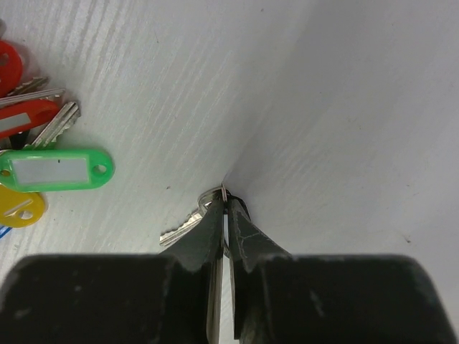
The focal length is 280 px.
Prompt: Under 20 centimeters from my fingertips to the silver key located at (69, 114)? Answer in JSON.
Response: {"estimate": true}

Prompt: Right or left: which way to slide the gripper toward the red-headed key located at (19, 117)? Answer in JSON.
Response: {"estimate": "left"}

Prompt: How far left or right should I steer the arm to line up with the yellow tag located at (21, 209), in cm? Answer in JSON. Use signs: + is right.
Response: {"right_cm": -10.3}

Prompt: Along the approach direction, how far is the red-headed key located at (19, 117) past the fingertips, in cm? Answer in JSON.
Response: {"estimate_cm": 1.0}

